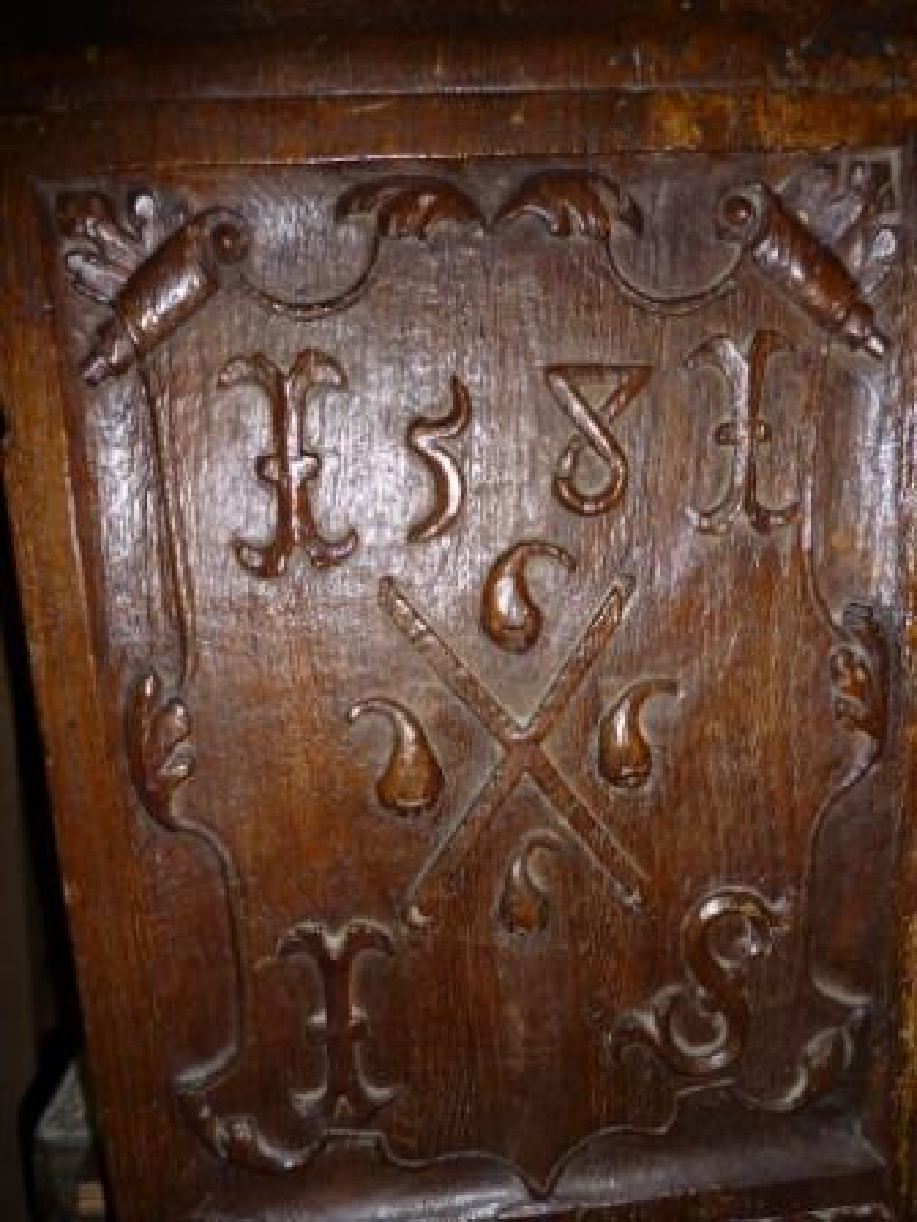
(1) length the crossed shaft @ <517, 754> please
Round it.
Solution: Looks like 15 centimeters.
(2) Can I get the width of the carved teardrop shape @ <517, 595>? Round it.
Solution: Probably around 2 centimeters.
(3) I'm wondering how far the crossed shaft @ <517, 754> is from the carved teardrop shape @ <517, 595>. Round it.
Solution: Roughly 6 centimeters.
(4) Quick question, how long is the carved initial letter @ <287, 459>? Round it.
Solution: around 7 centimeters
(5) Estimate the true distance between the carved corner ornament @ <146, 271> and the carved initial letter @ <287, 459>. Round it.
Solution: It's about 8 centimeters.
